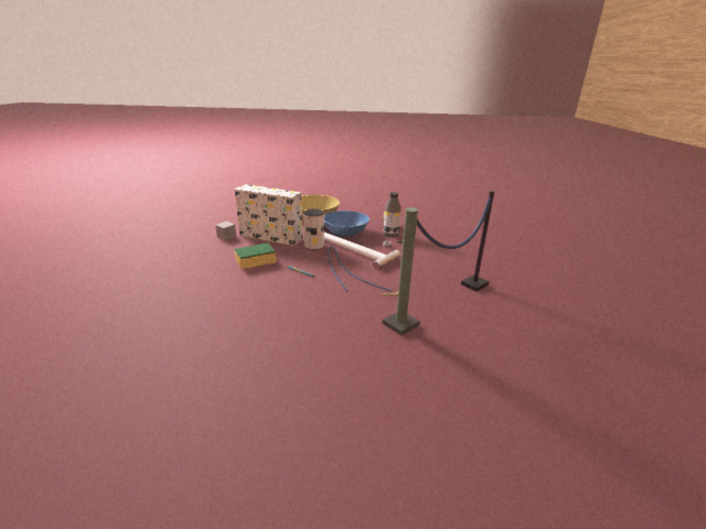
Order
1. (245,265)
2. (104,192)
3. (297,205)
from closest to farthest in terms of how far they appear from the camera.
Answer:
(245,265) → (297,205) → (104,192)

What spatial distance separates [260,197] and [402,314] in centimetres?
65.7

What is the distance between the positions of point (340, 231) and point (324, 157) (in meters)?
1.400

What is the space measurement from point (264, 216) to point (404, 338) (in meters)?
0.680

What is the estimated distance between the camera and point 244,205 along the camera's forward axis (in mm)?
1323

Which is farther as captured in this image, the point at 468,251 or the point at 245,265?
the point at 468,251

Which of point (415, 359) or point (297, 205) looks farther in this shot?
point (297, 205)

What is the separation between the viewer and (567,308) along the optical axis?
101.2 cm

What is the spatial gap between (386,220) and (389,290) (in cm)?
39.1

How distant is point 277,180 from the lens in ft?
6.760

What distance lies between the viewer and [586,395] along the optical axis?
74.0 cm

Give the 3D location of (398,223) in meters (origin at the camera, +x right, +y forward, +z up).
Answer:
(0.162, 1.388, 0.146)

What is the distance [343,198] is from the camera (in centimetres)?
179.7

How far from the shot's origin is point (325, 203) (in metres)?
1.591

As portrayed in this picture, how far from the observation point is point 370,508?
54.0 centimetres

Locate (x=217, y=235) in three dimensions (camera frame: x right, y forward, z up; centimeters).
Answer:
(-46.7, 135.9, 10.1)

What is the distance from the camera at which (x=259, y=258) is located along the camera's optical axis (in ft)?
3.838

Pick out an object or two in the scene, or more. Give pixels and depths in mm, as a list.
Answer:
- hammer (366, 252): 1241 mm
- bowl (345, 220): 1478 mm
- box (269, 214): 1301 mm
- bottle (392, 216): 1366 mm
